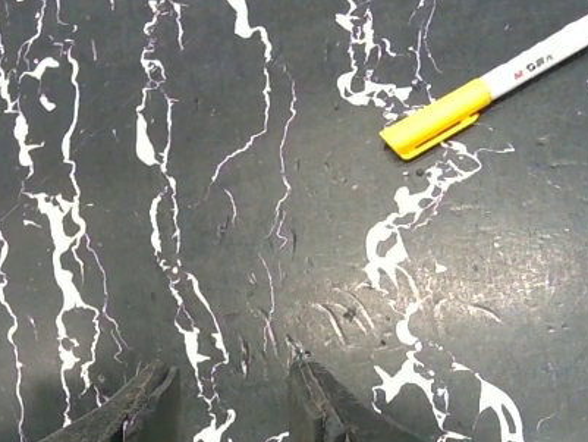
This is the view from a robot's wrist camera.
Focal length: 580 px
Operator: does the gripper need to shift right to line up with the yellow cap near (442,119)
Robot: yes
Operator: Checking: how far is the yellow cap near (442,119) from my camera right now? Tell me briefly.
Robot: I'd estimate 0.222 m.
